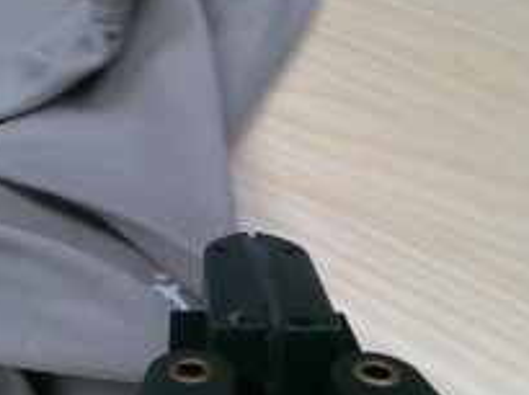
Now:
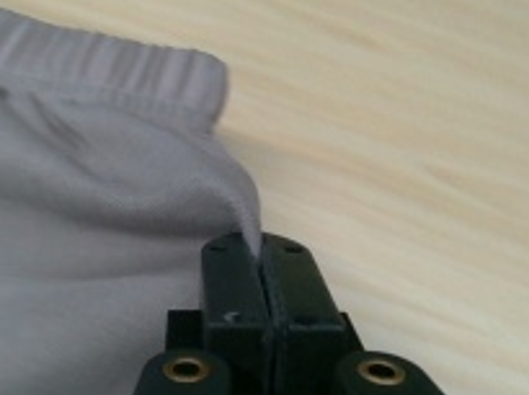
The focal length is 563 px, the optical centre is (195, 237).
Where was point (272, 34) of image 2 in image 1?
[498, 10]
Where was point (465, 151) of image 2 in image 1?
out of view
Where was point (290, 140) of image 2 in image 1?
[522, 93]
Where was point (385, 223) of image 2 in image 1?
out of view
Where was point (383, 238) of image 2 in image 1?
out of view
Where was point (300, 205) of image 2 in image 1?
out of view
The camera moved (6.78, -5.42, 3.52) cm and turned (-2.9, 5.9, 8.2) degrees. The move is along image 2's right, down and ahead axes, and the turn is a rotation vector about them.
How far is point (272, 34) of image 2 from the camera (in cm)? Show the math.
Same point in image 1: (498, 10)
Lens distortion: small
Corrected for the turn = (498, 10) rotated by (2.9, -5.9, -8.2) degrees = (397, -49)
Parallax in x = 397 - 272 = 125 px
Pixels from centre = 397 - 195 = 202 px
Depth = (focal length * move right - pixels from centre * move ahead) / parallax = (563 * 6.78 - 202 * 3.52) / 125 = (3817.14 - 711.04) / 125 = 3106.1 / 125 = 24.8 cm
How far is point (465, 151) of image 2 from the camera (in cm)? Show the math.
Same point in image 1: out of view, so can't triangulate
Depth ≈ 20.6 cm
